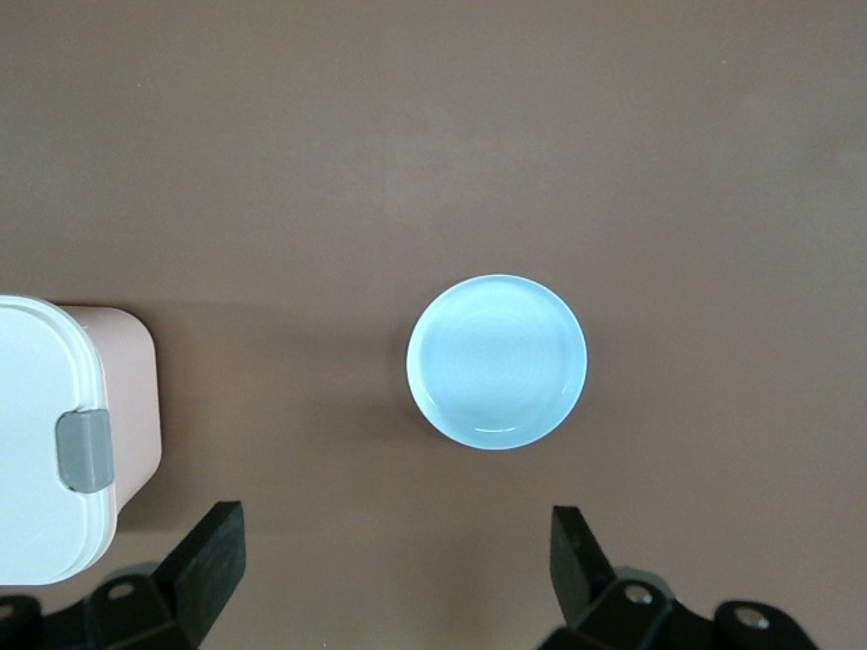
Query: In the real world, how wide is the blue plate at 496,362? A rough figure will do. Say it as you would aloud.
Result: eighteen centimetres
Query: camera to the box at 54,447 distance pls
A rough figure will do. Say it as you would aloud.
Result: forty centimetres
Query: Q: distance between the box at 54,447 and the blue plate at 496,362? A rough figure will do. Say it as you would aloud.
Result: thirty-nine centimetres
